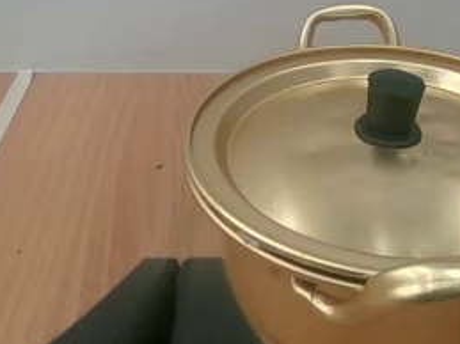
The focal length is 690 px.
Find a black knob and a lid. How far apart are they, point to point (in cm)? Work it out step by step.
Black knob: pixel (386, 126), depth ≈ 27.9 cm
Lid: pixel (359, 162), depth ≈ 27.2 cm
Difference across the image ≈ 1.8 cm
Depth difference = 27.9 - 27.2 = 0.7 cm
Straight-line distance = √(difference across the image² + depth difference²) = √(1.8² + 0.7²) = 1.9 cm
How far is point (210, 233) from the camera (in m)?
0.350
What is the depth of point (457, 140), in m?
0.287
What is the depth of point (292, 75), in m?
0.341
